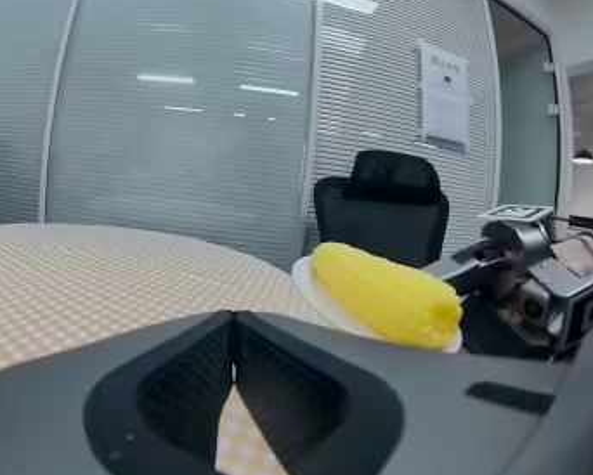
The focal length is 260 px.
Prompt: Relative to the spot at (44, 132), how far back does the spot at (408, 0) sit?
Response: around 32.8 cm

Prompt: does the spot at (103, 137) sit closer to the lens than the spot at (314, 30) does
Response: yes

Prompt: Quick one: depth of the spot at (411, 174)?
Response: around 88.7 cm

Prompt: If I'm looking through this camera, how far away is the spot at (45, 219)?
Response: around 75.5 cm

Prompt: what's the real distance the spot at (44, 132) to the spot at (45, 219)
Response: around 37.0 cm

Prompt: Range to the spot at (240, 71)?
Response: around 85.9 cm

